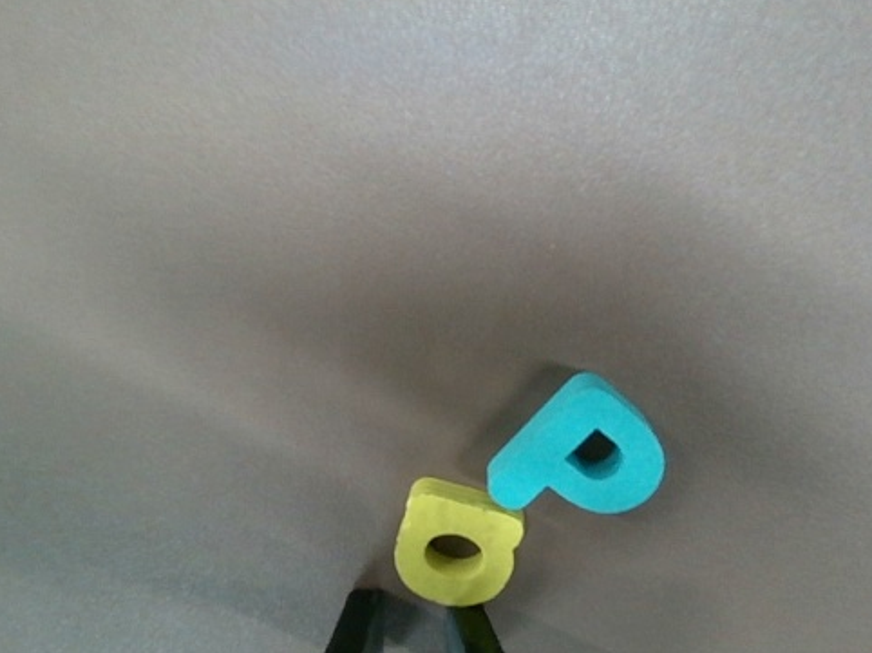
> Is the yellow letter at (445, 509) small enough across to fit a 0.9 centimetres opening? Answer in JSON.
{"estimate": false}
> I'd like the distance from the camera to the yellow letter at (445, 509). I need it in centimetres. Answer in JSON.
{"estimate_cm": 13.4}
